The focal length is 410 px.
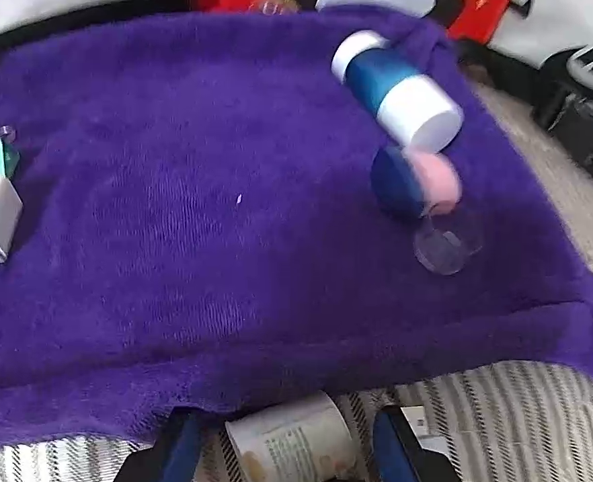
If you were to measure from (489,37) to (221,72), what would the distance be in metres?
0.22

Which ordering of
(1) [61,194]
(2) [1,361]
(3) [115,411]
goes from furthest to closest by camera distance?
(1) [61,194] → (2) [1,361] → (3) [115,411]

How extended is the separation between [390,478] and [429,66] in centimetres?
22.5

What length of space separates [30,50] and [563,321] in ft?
0.97

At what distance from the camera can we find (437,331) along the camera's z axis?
11.8 cm

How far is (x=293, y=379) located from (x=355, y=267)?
0.230 feet

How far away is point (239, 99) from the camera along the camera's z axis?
218mm

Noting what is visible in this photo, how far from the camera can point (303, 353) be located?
0.11 m

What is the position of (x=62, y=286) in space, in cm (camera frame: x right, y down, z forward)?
(-9.2, 1.5, 14.4)

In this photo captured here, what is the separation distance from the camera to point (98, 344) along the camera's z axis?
133mm

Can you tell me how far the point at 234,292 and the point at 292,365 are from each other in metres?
0.05

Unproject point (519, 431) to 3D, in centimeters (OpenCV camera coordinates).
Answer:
(9.3, 7.4, 13.9)

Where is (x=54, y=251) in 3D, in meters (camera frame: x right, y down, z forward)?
(-0.100, 0.001, 0.152)

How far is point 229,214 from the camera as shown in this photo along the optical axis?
0.17 meters

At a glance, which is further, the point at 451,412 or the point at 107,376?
the point at 451,412

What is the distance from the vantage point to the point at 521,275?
0.549 ft

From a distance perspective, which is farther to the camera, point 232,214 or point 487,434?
point 232,214

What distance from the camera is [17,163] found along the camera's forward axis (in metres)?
0.17

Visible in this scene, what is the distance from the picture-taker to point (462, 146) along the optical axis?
0.21 meters

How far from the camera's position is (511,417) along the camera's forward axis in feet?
0.47

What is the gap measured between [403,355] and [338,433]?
29 mm

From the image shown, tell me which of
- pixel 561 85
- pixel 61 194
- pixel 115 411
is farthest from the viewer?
pixel 561 85

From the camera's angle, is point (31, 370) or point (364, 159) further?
point (364, 159)
